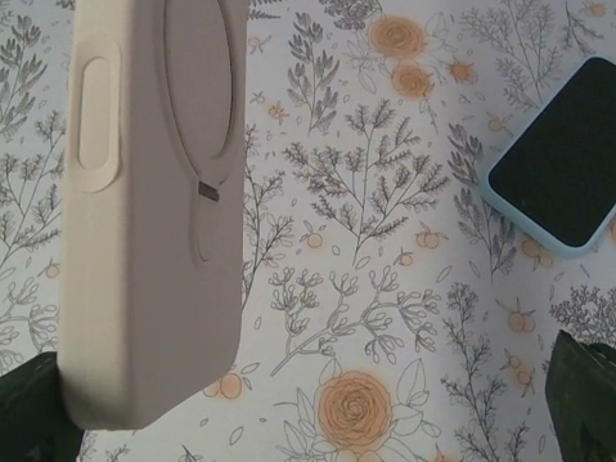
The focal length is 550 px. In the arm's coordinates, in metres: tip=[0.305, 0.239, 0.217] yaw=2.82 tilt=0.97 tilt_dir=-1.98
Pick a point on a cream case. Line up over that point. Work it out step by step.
Cream case: pixel (153, 149)
Where the gripper would land: (285, 459)
Error right in the image ≈ -0.032 m
Error up in the image ≈ 0.037 m
Image right, in the arm's axes = (cos(yaw), sin(yaw)) = (cos(2.82), sin(2.82)) = (-0.949, 0.316)
Image up, in the arm's axes = (-sin(yaw), cos(yaw)) = (-0.316, -0.949)
Move = error right * image right + error up * image up = -0.032 * (-0.949, 0.316) + 0.037 * (-0.316, -0.949) = (0.019, -0.045) m
New position = tip + move = (0.305, 0.239) + (0.019, -0.045) = (0.324, 0.194) m
Length of the move = sqrt(0.019^2 + (-0.045)^2) = 0.049 m
Lined up to begin with (within 0.02 m)? 0.049 >= 0.02, so no
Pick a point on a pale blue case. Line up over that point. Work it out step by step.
Pale blue case: pixel (562, 250)
Where the gripper would land: (285, 459)
Error right in the image ≈ 0.159 m
Error up in the image ≈ 0.111 m
Image right, in the arm's axes = (cos(yaw), sin(yaw)) = (cos(2.82), sin(2.82)) = (-0.949, 0.316)
Image up, in the arm's axes = (-sin(yaw), cos(yaw)) = (-0.316, -0.949)
Move = error right * image right + error up * image up = 0.159 * (-0.949, 0.316) + 0.111 * (-0.316, -0.949) = (-0.186, -0.055) m
New position = tip + move = (0.305, 0.239) + (-0.186, -0.055) = (0.119, 0.184) m
Length of the move = sqrt((-0.186)^2 + (-0.055)^2) = 0.194 m
Lined up to begin with (within 0.02 m)? 0.194 >= 0.02, so no
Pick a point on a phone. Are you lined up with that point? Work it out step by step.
Phone: pixel (558, 179)
Where the gripper would land: (285, 459)
Error right in the image ≈ 0.163 m
Error up in the image ≈ 0.157 m
Image right, in the arm's axes = (cos(yaw), sin(yaw)) = (cos(2.82), sin(2.82)) = (-0.949, 0.316)
Image up, in the arm's axes = (-sin(yaw), cos(yaw)) = (-0.316, -0.949)
Move = error right * image right + error up * image up = 0.163 * (-0.949, 0.316) + 0.157 * (-0.316, -0.949) = (-0.204, -0.097) m
New position = tip + move = (0.305, 0.239) + (-0.204, -0.097) = (0.101, 0.142) m
Length of the move = sqrt((-0.204)^2 + (-0.097)^2) = 0.226 m
Lined up (within 0.02 m)? 0.226 >= 0.02, so no
